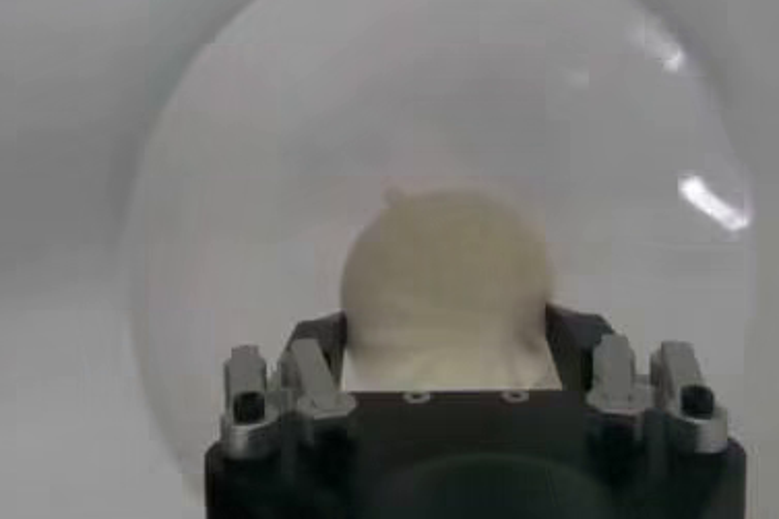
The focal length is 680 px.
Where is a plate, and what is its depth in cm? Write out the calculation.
Position in the image: (271, 151)
Endpoints: (127, 228), (743, 172)
Size in the image = √((743 − 127)² + (228 − 172)²) = 619 px
Actual size ≈ 31.1 cm
Depth = focal length × actual size ÷ size in the image = 680 × 31.1 ÷ 619 = 34.2 cm
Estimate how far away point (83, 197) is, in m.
0.304
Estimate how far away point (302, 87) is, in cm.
31.7
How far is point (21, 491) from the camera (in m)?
0.300
